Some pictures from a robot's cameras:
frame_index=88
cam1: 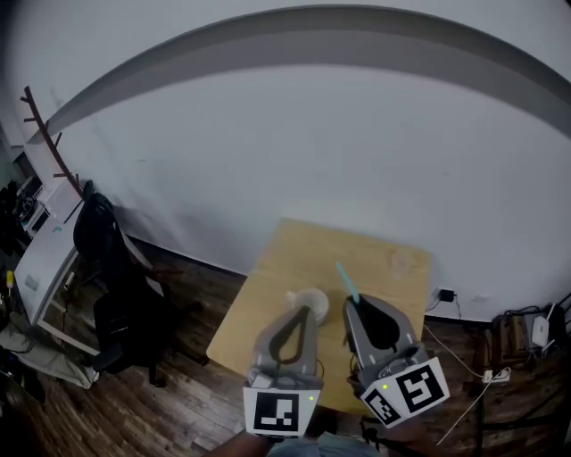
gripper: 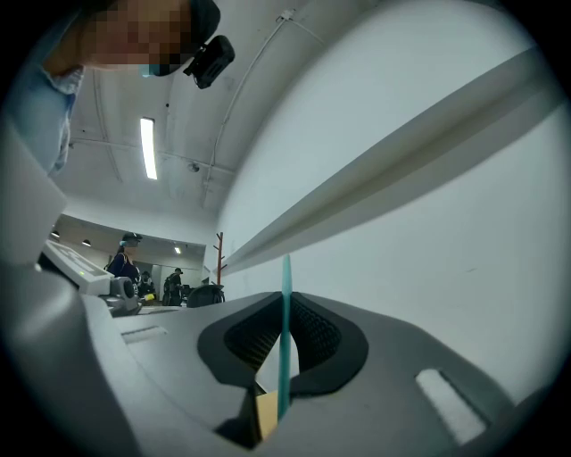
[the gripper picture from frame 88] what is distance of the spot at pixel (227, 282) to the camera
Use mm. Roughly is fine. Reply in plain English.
The depth is 1930 mm.

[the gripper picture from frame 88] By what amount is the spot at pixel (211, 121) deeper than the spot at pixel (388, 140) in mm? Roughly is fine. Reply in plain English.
Around 1229 mm deeper.

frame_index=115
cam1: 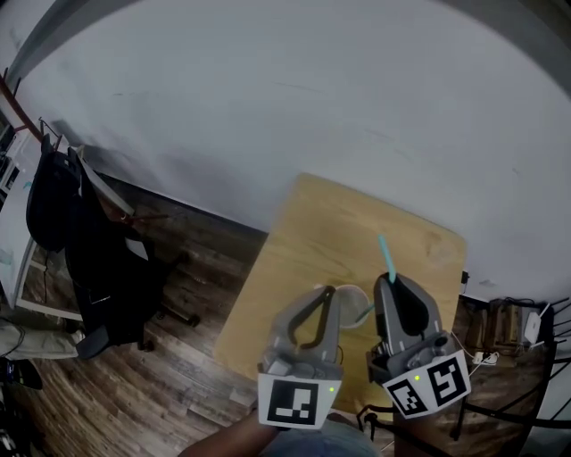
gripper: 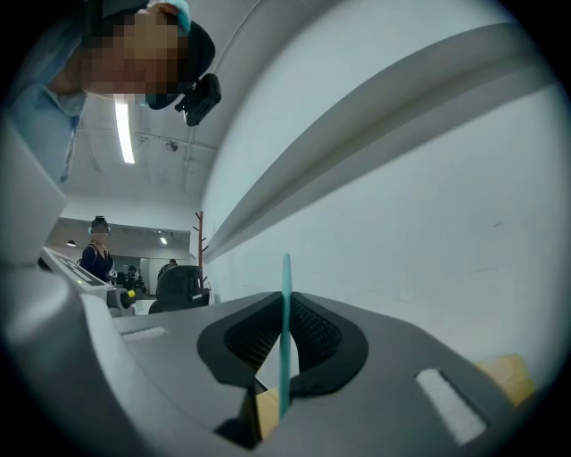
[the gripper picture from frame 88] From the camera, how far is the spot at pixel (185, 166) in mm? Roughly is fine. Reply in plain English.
Maybe 2129 mm.

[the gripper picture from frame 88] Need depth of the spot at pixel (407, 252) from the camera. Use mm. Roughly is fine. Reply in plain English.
Roughly 339 mm from the viewpoint.

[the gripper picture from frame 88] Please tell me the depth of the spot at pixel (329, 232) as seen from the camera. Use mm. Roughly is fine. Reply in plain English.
Maybe 610 mm.

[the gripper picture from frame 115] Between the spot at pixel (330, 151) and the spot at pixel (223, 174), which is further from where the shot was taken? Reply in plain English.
The spot at pixel (223, 174), by depth.

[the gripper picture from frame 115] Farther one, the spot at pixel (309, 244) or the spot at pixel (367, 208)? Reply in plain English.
The spot at pixel (309, 244) is further away.

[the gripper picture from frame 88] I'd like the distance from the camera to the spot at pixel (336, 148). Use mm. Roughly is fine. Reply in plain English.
449 mm or so.

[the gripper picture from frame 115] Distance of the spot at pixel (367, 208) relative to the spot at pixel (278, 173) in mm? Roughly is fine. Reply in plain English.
It's about 378 mm.

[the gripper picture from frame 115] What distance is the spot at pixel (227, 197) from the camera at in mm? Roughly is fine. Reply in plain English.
It's about 941 mm away.

